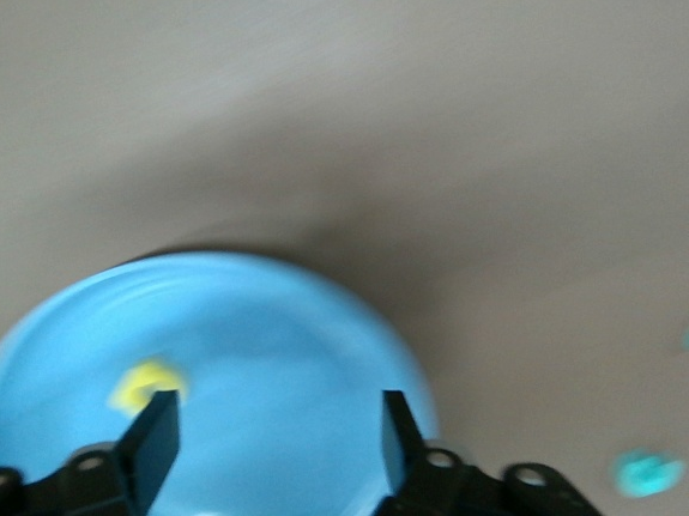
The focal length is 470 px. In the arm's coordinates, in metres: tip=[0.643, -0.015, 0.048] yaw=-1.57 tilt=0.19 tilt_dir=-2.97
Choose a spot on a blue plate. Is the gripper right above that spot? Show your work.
Blue plate: pixel (285, 359)
Spot straight below the gripper: (282, 342)
Gap right in the image ≈ 0.001 m
Gap up in the image ≈ -0.009 m
Image right, in the arm's axes = (cos(yaw), sin(yaw)) = (cos(-1.57), sin(-1.57)) = (0.001, -1.000)
Image up, in the arm's axes = (-sin(yaw), cos(yaw)) = (1.000, 0.001)
Move = gap right × image right + gap up × image up = 0.001 × (0.001, -1.000) + (-0.009) × (1.000, 0.001) = (-0.009, -0.001) m
Goal = tip + move = (0.643, -0.015) + (-0.009, -0.001) = (0.634, -0.016) m
Distance to move = √((-0.009)² + (-0.001)²) = 0.009 m
Lined up (within 0.02 m)? 0.009 < 0.02, so yes
